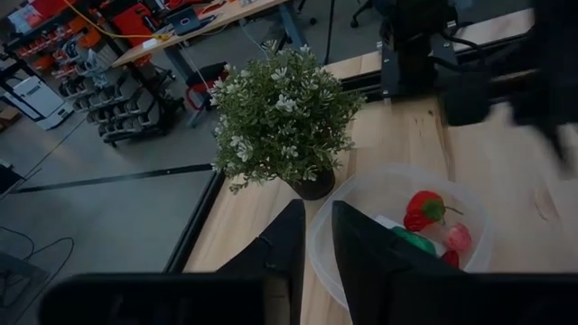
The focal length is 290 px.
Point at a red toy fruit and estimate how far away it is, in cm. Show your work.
Location: (426, 208)
Edges: (404, 218), (442, 200)
Span in the image = sqrt((442 - 404)**2 + (218 - 200)**2) = 42 px
Real span ~ 4.5 cm
Distance from the camera = focal length * real span / span in the image = 290 * 4.5 / 42 = 31.1 cm
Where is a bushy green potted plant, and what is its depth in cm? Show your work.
Location: (287, 109)
Edges: (278, 176), (291, 49)
Span in the image = sqrt((291 - 278)**2 + (176 - 49)**2) = 128 px
Real span ~ 14.6 cm
Distance from the camera = focal length * real span / span in the image = 290 * 14.6 / 128 = 33.1 cm
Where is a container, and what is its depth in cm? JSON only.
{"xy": [377, 190], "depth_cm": 40.7}
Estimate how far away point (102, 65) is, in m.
2.450
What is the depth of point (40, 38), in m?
2.447
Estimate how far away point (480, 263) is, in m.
0.288
